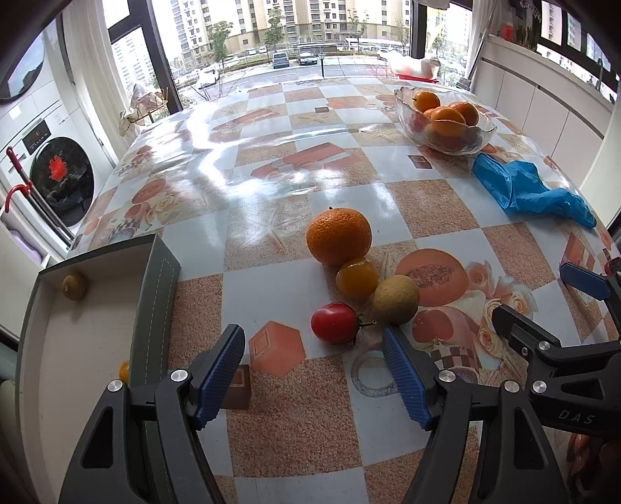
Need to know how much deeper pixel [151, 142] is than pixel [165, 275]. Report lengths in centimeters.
18.4 cm
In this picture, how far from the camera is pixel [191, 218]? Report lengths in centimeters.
18.8 cm
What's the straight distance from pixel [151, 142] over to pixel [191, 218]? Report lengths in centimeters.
29.1 cm
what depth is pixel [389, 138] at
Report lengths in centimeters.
23.6 cm
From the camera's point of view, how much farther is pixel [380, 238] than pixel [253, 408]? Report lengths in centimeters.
5.3 cm
